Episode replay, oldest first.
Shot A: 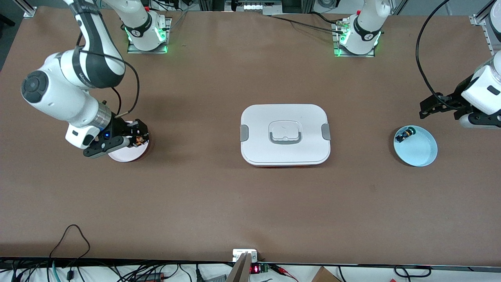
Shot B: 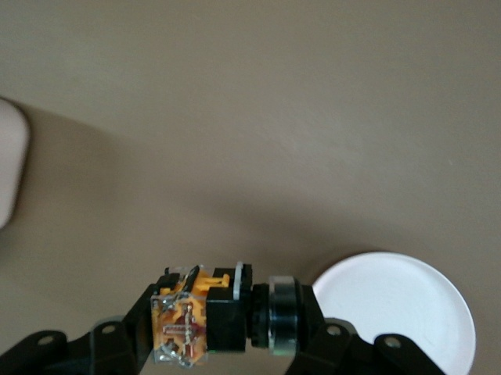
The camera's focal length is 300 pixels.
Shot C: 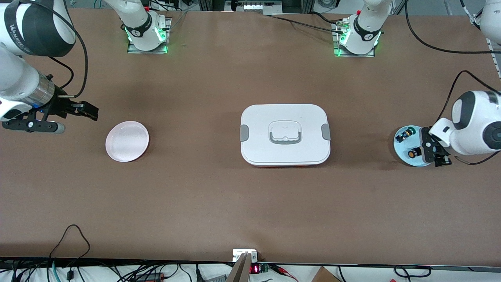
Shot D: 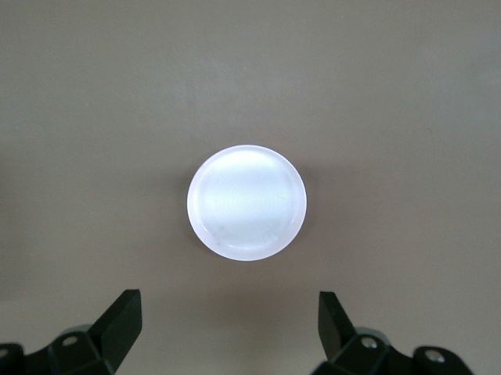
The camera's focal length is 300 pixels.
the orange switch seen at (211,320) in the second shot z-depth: 124 millimeters
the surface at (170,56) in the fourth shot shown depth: 441 millimeters
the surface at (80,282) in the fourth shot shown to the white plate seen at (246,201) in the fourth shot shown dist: 307 millimeters
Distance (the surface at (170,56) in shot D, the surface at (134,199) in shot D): 224 millimeters
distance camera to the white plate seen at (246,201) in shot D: 487 millimeters
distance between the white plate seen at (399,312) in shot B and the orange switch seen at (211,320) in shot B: 309 millimeters
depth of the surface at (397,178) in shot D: 495 millimeters
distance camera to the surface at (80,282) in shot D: 497 millimeters
